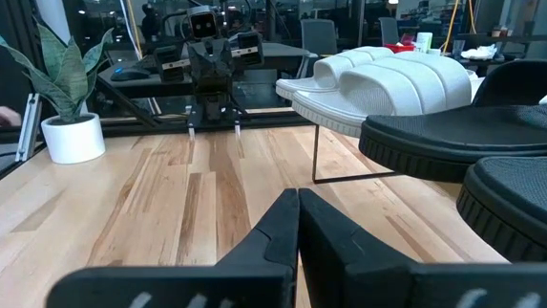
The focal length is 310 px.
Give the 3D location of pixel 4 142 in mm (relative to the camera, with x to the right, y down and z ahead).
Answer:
(-597, -26, 673)

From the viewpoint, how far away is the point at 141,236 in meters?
0.37

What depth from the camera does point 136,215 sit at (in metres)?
0.41

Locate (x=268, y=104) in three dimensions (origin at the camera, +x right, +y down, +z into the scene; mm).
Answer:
(-14, -148, 925)

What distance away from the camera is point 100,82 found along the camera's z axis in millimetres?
648

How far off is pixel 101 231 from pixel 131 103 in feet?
1.27

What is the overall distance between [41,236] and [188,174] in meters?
0.22

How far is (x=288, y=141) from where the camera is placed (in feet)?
2.21

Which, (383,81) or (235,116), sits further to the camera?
(235,116)

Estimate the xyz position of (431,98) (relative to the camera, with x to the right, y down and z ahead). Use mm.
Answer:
(128, -45, 248)

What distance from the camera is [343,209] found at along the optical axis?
1.396ft

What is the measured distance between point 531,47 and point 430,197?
15.979ft

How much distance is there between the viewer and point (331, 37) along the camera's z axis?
3.47 metres

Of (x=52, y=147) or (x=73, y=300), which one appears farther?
(x=52, y=147)

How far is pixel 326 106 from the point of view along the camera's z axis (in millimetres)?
264

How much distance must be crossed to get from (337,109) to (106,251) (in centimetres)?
30.0

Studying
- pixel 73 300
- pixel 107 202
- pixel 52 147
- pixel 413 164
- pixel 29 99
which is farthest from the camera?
pixel 29 99

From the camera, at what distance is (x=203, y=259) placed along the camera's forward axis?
13.26 inches

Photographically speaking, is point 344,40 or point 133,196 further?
point 344,40

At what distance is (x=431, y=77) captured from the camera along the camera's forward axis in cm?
25.1

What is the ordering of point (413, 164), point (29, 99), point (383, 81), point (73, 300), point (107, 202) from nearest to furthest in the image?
point (73, 300), point (413, 164), point (383, 81), point (107, 202), point (29, 99)

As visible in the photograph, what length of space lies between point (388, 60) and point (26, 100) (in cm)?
75.7

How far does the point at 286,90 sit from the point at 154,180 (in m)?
0.29
